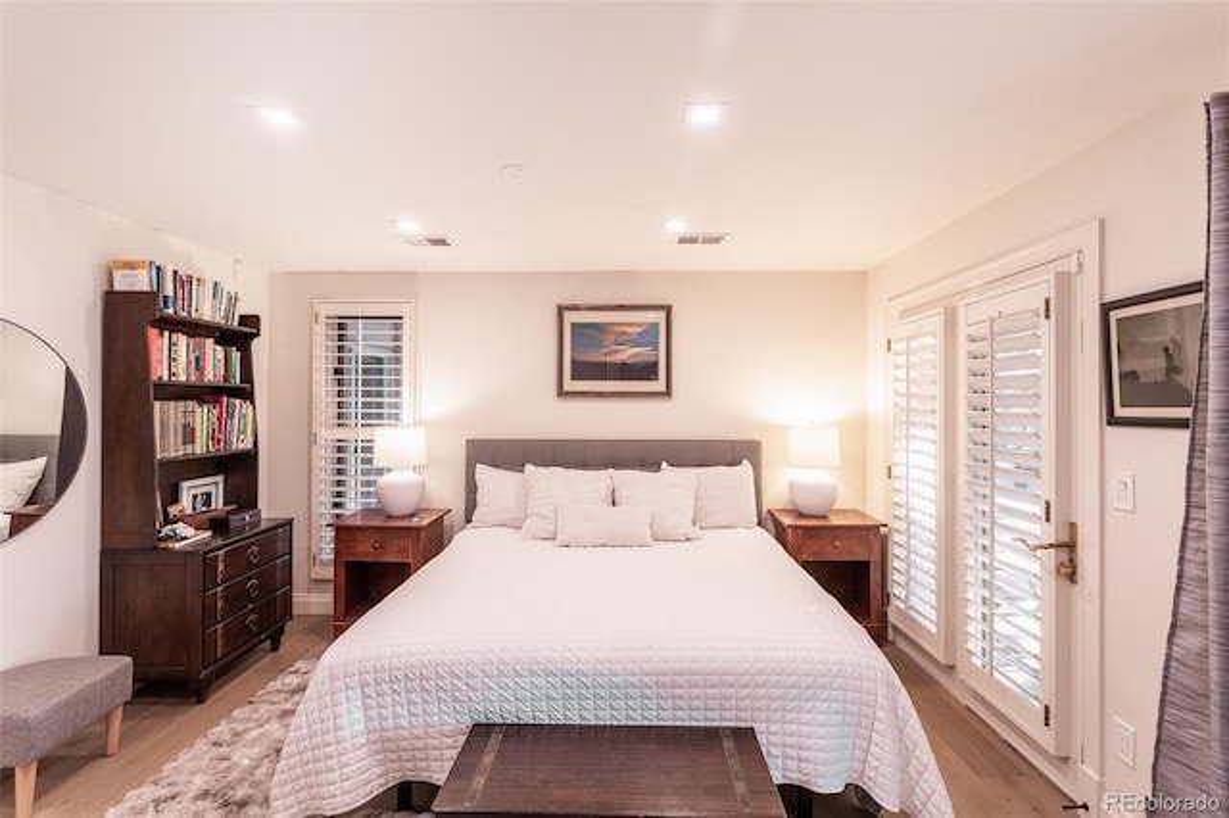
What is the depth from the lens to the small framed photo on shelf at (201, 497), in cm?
377.1
